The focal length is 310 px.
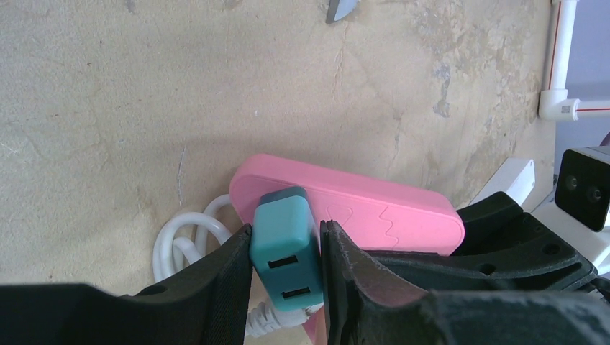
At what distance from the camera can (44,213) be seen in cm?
15.2

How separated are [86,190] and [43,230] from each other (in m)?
0.03

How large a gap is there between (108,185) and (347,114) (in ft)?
0.58

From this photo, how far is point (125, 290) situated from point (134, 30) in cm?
14.6

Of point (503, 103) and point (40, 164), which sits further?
point (503, 103)

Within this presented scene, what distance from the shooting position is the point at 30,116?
0.473 feet

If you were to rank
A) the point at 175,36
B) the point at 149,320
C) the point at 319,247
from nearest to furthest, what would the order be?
the point at 149,320 → the point at 319,247 → the point at 175,36

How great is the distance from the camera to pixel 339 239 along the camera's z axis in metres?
0.13

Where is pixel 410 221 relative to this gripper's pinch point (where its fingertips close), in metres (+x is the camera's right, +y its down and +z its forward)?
(0.063, 0.001, 0.022)

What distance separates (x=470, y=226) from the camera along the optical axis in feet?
0.67

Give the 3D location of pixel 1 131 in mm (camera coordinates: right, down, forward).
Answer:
(-141, -20, 139)

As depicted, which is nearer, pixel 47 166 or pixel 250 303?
pixel 47 166

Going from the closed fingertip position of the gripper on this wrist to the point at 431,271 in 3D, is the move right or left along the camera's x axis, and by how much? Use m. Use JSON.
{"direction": "right", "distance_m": 0.074}

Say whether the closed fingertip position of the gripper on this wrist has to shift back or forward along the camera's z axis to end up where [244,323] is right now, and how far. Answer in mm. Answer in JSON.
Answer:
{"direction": "back", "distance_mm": 32}

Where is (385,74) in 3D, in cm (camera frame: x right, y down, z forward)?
(6.8, -9.1, 27.9)

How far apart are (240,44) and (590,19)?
2.030 ft

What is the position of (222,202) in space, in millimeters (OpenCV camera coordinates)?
(-58, 18, 205)

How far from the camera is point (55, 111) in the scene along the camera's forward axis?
0.489 ft

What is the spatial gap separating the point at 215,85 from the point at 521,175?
0.42 meters

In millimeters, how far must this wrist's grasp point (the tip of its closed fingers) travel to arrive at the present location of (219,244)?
83

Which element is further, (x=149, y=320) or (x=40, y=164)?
(x=40, y=164)

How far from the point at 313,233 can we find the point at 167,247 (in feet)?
0.34

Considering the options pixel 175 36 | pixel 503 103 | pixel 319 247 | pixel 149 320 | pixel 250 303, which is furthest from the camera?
pixel 503 103

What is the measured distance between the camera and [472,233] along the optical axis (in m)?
0.21

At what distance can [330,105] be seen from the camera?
248mm

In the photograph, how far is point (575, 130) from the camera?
572 millimetres

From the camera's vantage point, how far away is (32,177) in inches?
5.81
